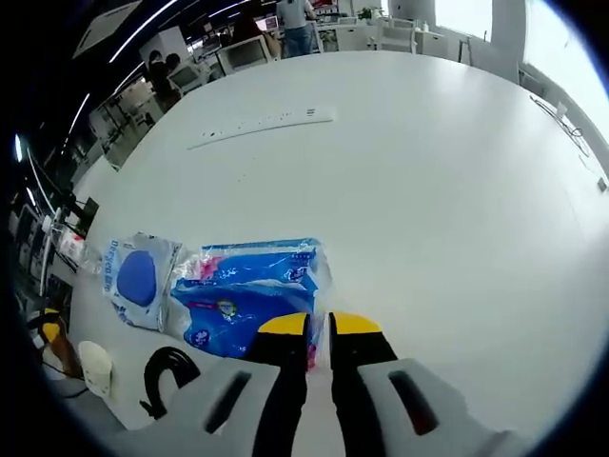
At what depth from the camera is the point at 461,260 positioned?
0.467ft

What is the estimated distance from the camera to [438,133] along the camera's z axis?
0.757 feet

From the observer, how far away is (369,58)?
47.4 cm

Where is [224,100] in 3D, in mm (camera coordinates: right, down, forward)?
(-251, -349, 453)

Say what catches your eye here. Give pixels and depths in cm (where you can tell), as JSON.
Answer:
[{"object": "paper cup", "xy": [94, 367]}, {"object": "blue tissue pack", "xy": [252, 290], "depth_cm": 13.9}, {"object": "long white power strip", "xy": [262, 126], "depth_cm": 30.7}, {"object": "blue disc", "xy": [136, 276]}, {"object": "black coiled cable", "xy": [166, 376]}]

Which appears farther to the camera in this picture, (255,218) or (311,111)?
(311,111)

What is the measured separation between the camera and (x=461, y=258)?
0.143 m

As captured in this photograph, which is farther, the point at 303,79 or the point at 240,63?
the point at 240,63

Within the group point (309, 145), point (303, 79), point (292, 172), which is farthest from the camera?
point (303, 79)

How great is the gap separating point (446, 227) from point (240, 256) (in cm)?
19.2

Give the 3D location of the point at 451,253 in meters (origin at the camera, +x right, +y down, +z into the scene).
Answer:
(0.124, 0.027, 0.148)

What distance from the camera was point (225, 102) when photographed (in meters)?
0.436

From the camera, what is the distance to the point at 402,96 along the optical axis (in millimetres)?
299

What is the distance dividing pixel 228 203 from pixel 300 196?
89mm

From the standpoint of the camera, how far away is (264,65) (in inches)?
24.37

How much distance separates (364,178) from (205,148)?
29.3 centimetres

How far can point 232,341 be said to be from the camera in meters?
0.136

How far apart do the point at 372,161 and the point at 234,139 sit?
23.2cm
